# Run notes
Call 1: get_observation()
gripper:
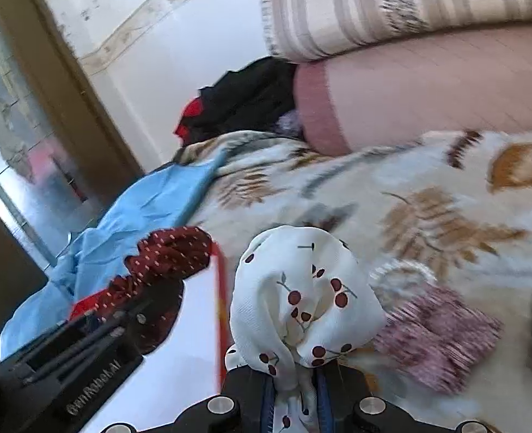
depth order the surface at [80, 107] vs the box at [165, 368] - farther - the surface at [80, 107]
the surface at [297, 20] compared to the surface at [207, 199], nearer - the surface at [297, 20]
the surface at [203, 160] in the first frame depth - 82.7cm
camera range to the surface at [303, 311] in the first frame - 9.0cm
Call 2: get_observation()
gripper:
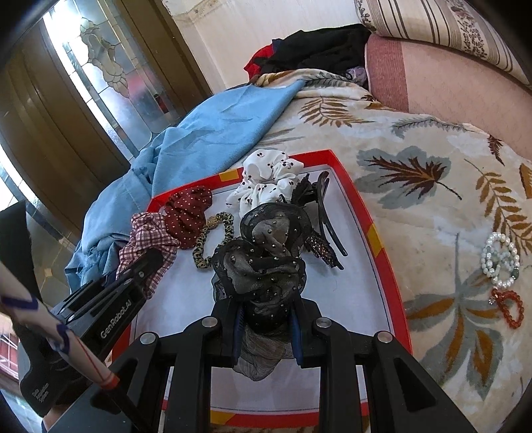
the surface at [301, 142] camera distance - 30.6cm
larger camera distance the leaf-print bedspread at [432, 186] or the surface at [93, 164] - the surface at [93, 164]
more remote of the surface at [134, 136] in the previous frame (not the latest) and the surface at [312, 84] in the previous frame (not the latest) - the surface at [134, 136] in the previous frame (not the latest)
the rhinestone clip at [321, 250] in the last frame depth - 16.6cm
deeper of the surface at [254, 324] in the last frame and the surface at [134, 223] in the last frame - the surface at [134, 223] in the last frame
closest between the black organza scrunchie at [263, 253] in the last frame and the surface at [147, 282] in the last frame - the black organza scrunchie at [263, 253] in the last frame
